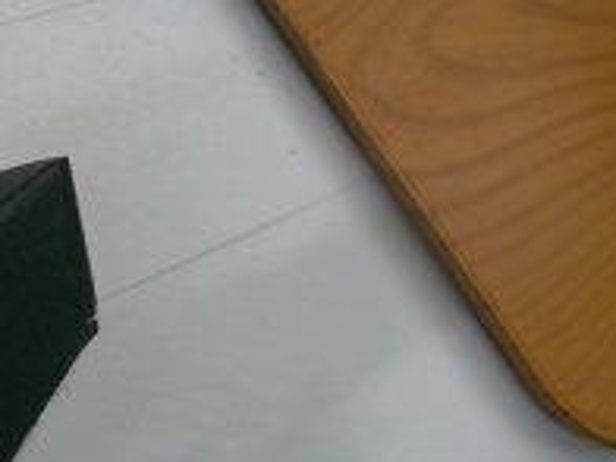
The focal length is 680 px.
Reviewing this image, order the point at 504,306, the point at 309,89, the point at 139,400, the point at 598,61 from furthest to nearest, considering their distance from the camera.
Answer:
the point at 598,61, the point at 309,89, the point at 504,306, the point at 139,400

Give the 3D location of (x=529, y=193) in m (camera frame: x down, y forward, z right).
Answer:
(-0.012, 0.211, 0.070)

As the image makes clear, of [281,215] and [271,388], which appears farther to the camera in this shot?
[281,215]

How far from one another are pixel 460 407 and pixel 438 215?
5.7 centimetres

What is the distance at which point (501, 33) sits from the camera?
24.0cm

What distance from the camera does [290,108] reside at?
0.214m

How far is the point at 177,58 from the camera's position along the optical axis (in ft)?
0.705

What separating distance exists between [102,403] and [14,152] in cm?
7.3

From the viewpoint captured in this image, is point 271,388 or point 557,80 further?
point 557,80

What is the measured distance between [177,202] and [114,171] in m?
0.019

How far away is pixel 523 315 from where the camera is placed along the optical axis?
0.191 metres

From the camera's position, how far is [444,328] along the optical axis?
0.621 ft

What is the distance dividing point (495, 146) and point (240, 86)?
0.271ft

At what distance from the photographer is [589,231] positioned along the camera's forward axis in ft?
0.684

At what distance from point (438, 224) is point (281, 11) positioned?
0.282 feet

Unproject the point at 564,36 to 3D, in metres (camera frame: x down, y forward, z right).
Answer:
(-0.071, 0.245, 0.094)

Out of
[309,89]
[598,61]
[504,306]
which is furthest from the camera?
[598,61]

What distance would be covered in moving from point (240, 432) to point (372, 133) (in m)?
0.094

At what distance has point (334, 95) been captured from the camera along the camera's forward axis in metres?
0.211

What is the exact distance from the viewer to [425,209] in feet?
0.643

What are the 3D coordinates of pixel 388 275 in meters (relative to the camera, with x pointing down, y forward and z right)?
(0.013, 0.194, 0.023)

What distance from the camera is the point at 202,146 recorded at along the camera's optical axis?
0.663ft

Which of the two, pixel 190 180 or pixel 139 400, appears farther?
pixel 190 180
